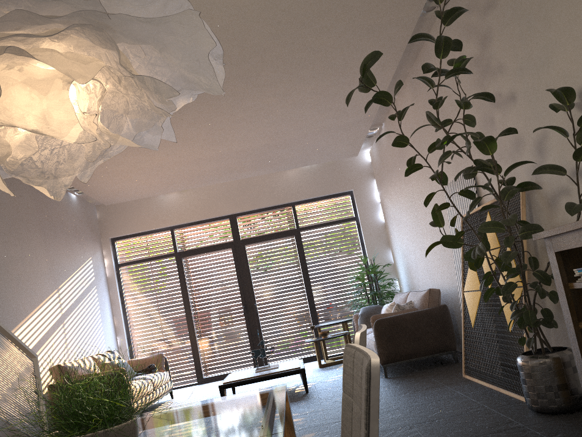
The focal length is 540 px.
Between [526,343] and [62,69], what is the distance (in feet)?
11.0

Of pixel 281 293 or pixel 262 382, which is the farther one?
pixel 281 293

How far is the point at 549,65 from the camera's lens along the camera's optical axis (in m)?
3.64

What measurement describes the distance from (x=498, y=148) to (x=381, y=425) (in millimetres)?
2494

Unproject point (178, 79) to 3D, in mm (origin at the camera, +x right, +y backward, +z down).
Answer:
(-341, -1664, -421)

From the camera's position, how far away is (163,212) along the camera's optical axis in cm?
993

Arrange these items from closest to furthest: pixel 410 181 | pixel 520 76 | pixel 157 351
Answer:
pixel 520 76 → pixel 410 181 → pixel 157 351

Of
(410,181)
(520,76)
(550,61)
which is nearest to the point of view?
(550,61)

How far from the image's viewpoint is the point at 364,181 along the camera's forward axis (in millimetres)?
10026

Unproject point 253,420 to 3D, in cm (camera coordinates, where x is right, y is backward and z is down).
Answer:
(-11, -163, 62)

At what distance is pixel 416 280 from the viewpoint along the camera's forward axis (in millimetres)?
8370

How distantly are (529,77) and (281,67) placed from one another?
2.51 m

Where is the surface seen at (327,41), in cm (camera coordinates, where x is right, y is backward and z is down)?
(35, -525, -168)

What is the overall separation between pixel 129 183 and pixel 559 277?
22.4 feet

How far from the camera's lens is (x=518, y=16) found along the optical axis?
393cm

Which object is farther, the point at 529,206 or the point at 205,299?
the point at 205,299

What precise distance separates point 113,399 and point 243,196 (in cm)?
865

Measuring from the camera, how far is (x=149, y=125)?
1.82m

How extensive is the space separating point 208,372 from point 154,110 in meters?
8.59

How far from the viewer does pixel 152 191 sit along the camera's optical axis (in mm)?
9293

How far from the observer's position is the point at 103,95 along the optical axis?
1.55m

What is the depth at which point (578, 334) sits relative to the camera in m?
3.08

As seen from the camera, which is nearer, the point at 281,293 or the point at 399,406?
the point at 399,406
